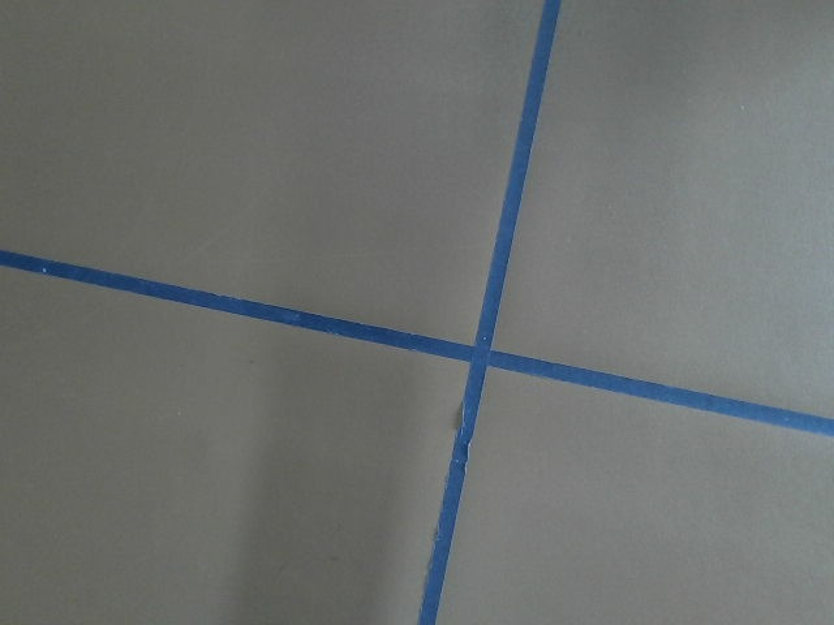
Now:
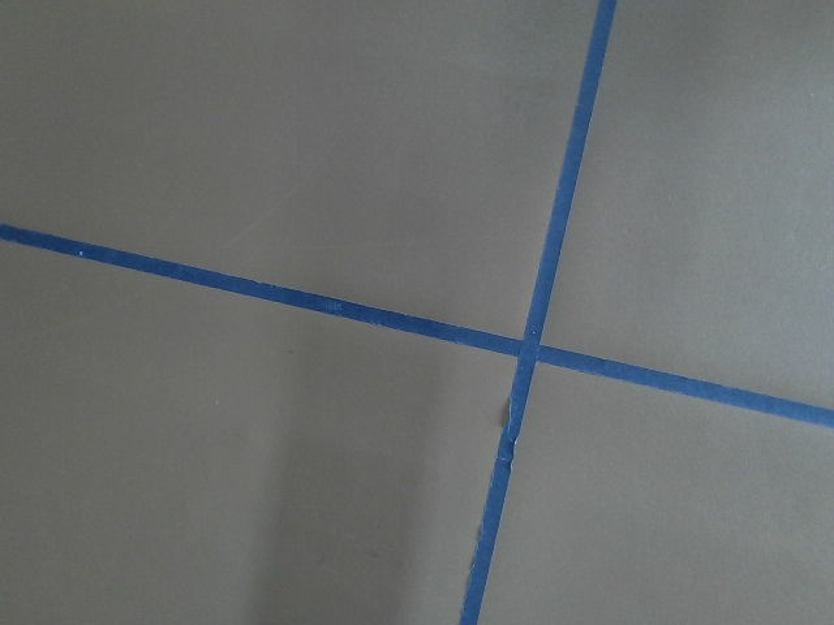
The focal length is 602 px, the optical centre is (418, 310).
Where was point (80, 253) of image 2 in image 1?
[43, 270]
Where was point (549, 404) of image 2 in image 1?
[500, 407]
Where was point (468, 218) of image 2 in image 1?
[419, 229]
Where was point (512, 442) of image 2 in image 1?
[466, 444]
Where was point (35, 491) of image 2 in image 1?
[1, 505]
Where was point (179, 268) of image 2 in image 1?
[140, 283]
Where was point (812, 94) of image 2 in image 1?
[742, 106]
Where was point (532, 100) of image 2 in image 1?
[478, 116]
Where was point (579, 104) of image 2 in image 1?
[523, 119]
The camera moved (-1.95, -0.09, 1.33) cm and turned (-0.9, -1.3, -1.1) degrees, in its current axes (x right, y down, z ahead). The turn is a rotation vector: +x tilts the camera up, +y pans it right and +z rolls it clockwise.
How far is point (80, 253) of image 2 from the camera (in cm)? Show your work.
In image 1: (43, 270)
Lens distortion: small
Without the rotation = (43, 270) rotated by (0.9, 1.3, 1.1) degrees = (62, 254)
Shift in x = 62 - 80 = -18 px
Pixels from centre = 62 - 418 = -356 px
Depth = (focal length * move right - pixels from centre * move ahead) / shift = (602 * (-1.95) - (-356) * 1.33) / (-18) = (-1173.9 - (-473.48)) / (-18) = -700.42 / (-18) = 38.9 cm
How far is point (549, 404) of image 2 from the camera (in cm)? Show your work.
In image 1: (500, 407)
Lens distortion: small
Without the rotation = (500, 407) rotated by (0.9, 1.3, 1.1) degrees = (512, 399)
Shift in x = 512 - 549 = -37 px
Pixels from centre = 512 - 418 = 94 px
Depth = (focal length * move right - pixels from centre * move ahead) / shift = (602 * (-1.95) - 94 * 1.33) / (-37) = (-1173.9 - 125.02) / (-37) = -1298.92 / (-37) = 35.1 cm
